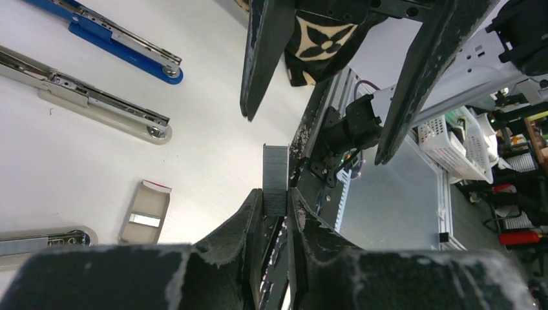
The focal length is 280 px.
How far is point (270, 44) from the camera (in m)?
0.125
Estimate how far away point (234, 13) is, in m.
0.582
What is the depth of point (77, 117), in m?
0.336
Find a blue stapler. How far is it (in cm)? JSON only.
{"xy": [92, 26], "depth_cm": 36.1}
